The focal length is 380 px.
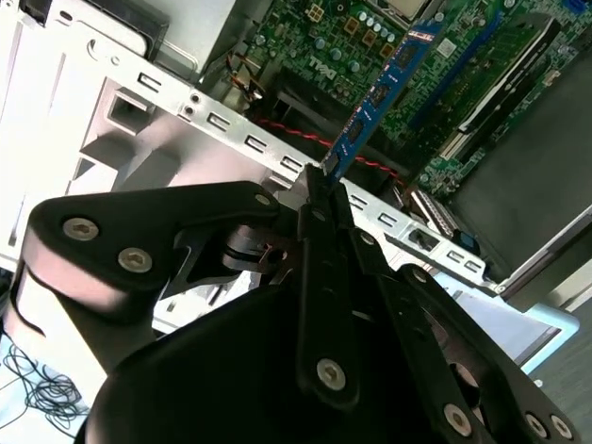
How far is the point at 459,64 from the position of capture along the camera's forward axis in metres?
0.32

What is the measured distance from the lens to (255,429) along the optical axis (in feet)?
0.20

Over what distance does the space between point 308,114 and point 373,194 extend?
0.208 ft

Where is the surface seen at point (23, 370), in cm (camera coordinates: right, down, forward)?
(-114.7, 62.6, 155.1)

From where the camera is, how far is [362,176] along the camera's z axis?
0.730 feet

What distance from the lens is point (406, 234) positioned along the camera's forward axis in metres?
0.23

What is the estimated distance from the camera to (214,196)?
106 mm

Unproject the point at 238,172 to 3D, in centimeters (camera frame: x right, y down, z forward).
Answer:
(-5.8, -5.1, 38.2)

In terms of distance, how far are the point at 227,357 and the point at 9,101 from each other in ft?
1.33

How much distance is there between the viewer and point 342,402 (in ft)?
0.21

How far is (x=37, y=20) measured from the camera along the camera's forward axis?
0.17m

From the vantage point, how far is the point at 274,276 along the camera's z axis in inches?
4.39

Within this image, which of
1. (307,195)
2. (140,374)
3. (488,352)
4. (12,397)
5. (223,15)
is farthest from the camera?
(12,397)

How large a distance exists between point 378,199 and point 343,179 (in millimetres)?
24

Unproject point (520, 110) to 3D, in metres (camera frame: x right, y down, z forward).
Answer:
(0.207, -0.103, 0.341)

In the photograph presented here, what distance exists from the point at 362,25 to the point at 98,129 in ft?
0.86

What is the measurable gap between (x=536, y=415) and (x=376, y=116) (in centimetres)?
11.0

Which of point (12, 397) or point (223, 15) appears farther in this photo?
point (12, 397)

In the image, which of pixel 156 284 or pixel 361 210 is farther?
pixel 361 210

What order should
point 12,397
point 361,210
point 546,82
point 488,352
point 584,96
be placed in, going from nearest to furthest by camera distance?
point 488,352 → point 361,210 → point 584,96 → point 546,82 → point 12,397

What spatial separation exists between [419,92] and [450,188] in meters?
0.10

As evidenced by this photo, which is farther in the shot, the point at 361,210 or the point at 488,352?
the point at 361,210

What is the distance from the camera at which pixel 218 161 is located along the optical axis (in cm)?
37.6
